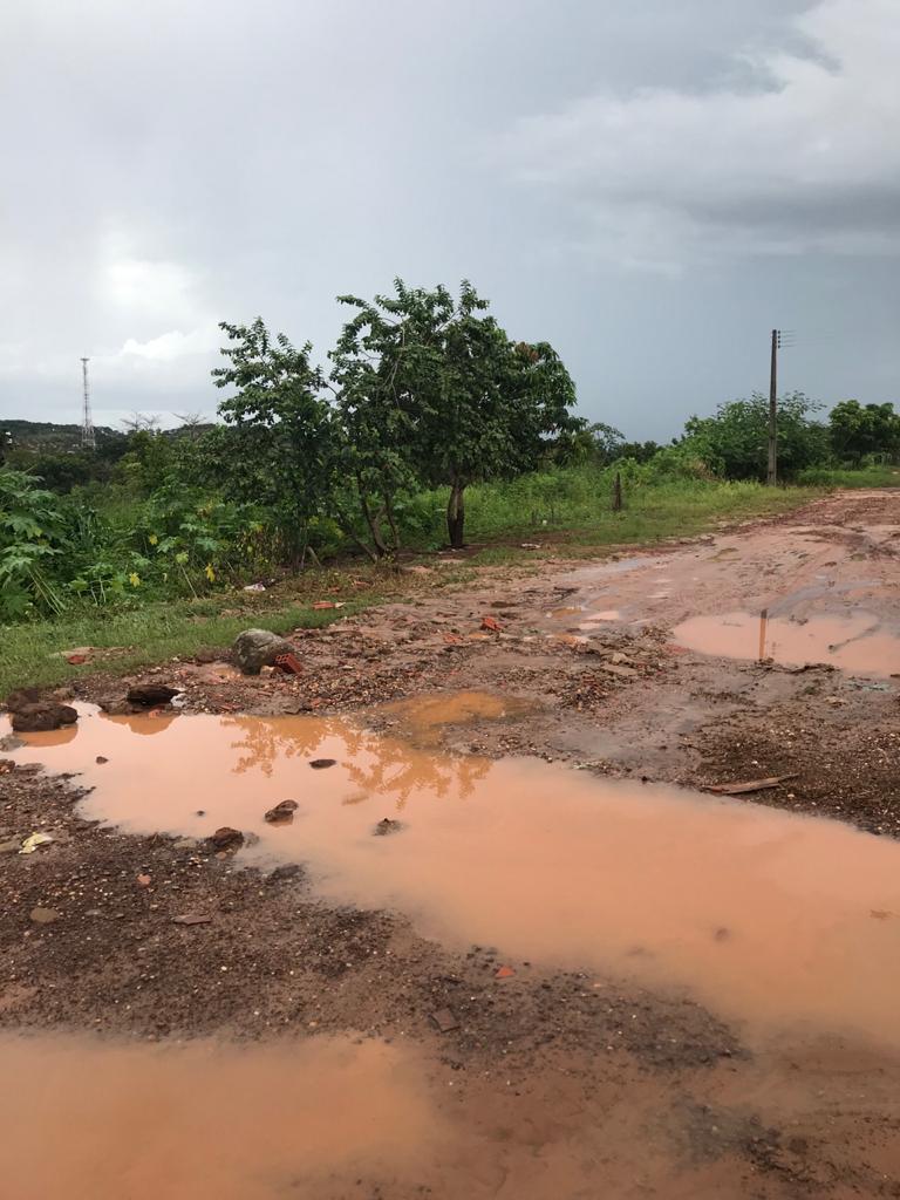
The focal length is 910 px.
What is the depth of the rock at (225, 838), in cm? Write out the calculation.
Edges: (206, 842), (244, 835)
Actual size ~ 18.5 cm
Apparent size = sqrt((244 - 206)**2 + (842 - 835)**2) = 39 px
Distance = focal length * actual size / apparent size = 910 * 18.5 / 39 = 431.7 cm
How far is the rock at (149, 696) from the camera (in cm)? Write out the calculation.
Edges: (125, 699), (180, 693)
Actual size ~ 39.5 cm
Apparent size = sqrt((180 - 125)**2 + (699 - 693)**2) = 55 px
Distance = focal length * actual size / apparent size = 910 * 39.5 / 55 = 653.5 cm
